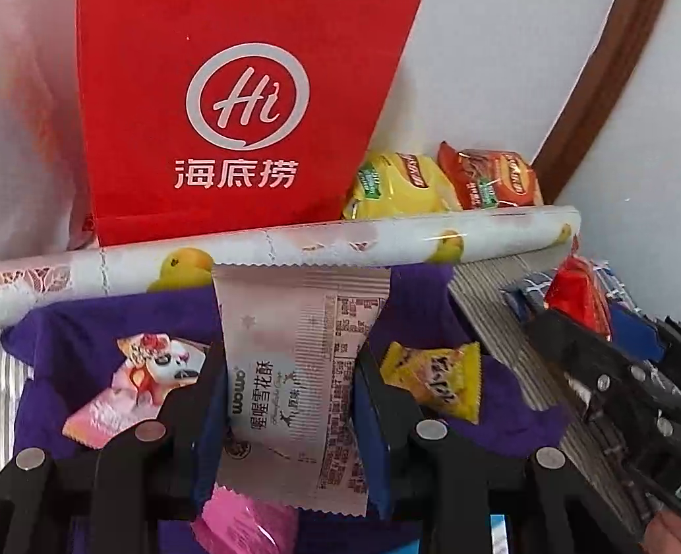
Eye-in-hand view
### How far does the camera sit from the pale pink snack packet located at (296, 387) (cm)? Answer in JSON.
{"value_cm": 10.5}

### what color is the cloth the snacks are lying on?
purple

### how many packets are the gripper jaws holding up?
just one

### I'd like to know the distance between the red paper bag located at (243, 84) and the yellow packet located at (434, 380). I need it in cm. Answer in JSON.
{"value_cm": 23.6}

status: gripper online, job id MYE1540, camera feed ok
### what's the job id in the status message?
MYE1540

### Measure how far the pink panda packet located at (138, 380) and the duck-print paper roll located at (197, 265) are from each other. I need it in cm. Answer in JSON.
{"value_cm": 9.6}

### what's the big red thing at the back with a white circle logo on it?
a haidilao bag or box

